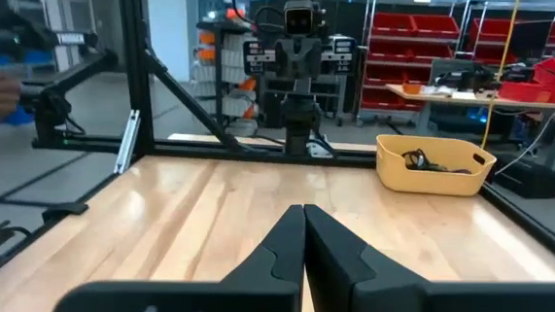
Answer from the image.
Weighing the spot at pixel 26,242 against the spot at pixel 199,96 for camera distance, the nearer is the spot at pixel 26,242.
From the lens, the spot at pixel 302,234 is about 80 millimetres away.
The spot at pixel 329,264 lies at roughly 70 millimetres from the camera.
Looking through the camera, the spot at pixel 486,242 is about 460 millimetres away.
